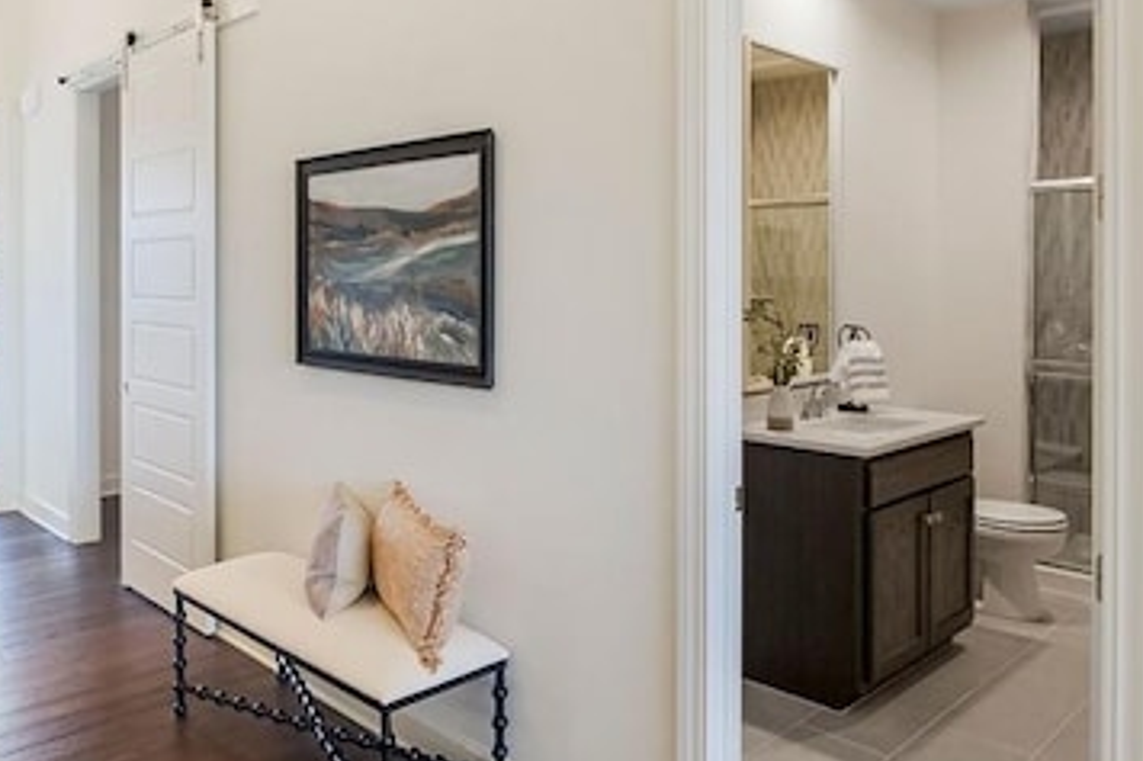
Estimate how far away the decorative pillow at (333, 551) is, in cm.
271.7
